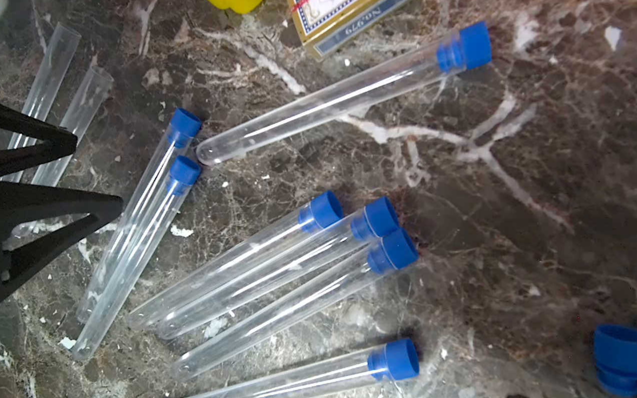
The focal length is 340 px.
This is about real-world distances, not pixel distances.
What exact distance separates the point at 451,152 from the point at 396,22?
66 mm

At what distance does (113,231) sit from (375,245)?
0.198 meters

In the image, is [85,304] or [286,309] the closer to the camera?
[286,309]

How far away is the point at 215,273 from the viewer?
19.9cm

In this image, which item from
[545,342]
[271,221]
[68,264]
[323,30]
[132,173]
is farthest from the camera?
[68,264]

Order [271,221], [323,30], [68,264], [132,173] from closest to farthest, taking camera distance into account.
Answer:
[323,30]
[271,221]
[132,173]
[68,264]

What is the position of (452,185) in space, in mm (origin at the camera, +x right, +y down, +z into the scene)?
(60, -5, 149)

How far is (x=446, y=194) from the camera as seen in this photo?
150 millimetres

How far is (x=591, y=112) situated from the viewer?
5.04 inches

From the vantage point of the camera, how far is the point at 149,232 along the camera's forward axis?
0.230m

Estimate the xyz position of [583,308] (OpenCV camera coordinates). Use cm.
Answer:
(10.3, 4.0, 12.3)

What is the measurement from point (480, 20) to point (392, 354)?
0.134 meters

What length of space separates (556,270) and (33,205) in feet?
0.760

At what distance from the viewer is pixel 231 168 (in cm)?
20.6

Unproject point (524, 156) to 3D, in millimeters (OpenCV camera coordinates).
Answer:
(86, -16, 137)

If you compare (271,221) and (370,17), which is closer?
(370,17)

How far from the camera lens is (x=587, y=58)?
131 millimetres

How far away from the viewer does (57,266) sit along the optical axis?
277 mm

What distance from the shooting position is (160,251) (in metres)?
0.227

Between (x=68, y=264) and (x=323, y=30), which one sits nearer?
(x=323, y=30)

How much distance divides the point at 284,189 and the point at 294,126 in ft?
0.105

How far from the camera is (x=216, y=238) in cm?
20.7

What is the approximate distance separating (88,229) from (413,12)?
8.34 inches
